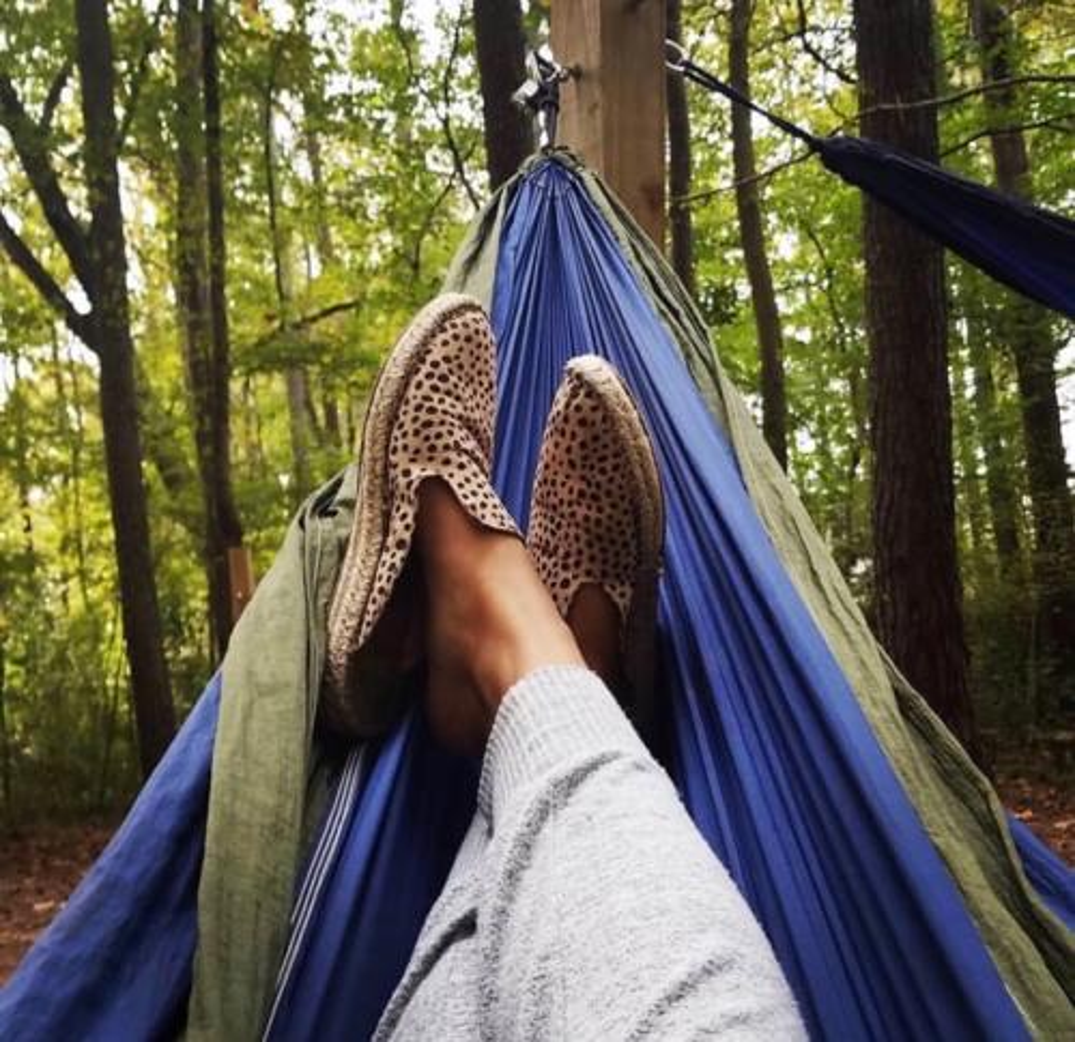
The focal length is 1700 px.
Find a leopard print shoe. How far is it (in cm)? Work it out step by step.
Position in the image: (390, 480)
Edge pixels: (342, 733), (467, 299)
Size in the image = √((467 - 342)² + (733 - 299)²) = 452 px
Physical size ≈ 24.6 cm
Distance from the camera = focal length × physical size / size in the image = 1700 × 24.6 / 452 = 92.5 cm
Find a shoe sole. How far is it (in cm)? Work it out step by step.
Position in the image: (375, 523)
Edge pixels: (336, 725), (435, 299)
Size in the image = √((435 - 336)² + (725 - 299)²) = 437 px
Physical size ≈ 23.5 cm
Distance from the camera = focal length × physical size / size in the image = 1700 × 23.5 / 437 = 91.4 cm
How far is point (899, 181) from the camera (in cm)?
121.3
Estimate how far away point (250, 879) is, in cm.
76.5
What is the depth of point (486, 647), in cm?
82.2
